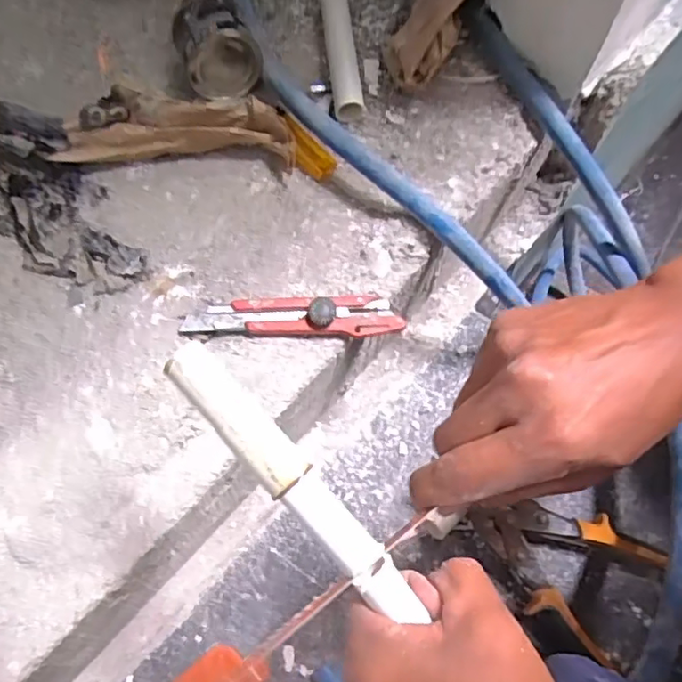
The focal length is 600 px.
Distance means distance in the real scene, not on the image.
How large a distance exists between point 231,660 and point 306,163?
411 millimetres

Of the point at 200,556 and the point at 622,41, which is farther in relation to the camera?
the point at 622,41

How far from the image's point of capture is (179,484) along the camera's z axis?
42.3cm

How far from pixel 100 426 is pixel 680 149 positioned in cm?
137.5

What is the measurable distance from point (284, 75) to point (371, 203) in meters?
0.134

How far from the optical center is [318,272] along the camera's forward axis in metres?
0.503

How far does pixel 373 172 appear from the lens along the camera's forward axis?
51.0 centimetres

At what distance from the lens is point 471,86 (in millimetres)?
595

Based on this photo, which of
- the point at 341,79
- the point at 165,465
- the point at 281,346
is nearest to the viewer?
the point at 165,465

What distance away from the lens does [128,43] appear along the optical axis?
60.2cm

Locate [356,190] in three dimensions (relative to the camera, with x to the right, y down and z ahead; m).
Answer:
(0.013, -0.129, 0.545)

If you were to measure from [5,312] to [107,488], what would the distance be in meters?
0.170

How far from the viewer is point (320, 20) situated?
62.0cm

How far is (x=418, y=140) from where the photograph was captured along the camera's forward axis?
569 millimetres

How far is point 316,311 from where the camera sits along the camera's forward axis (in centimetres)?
46.9

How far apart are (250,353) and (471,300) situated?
29.2 cm

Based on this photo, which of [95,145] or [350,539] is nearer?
[350,539]

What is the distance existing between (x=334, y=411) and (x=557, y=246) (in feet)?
1.622

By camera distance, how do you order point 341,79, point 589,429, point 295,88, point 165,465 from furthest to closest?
point 341,79 → point 295,88 → point 165,465 → point 589,429

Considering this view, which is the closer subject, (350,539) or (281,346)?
(350,539)

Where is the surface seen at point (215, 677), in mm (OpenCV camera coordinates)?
(-92, 245, 411)

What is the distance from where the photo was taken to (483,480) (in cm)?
25.8

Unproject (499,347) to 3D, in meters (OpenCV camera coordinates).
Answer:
(0.071, 0.004, 0.276)
